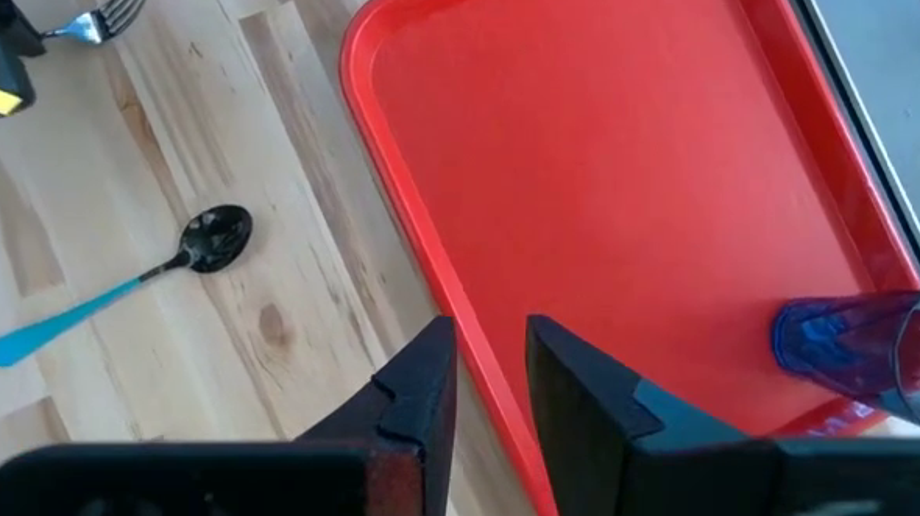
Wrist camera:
- Were the teal handle dragged directly toward the gripper, would it drift right or left in this view?
- right
- To drag the teal handle away from the centre of the photo, which way should it be pulled, left or right?
- left
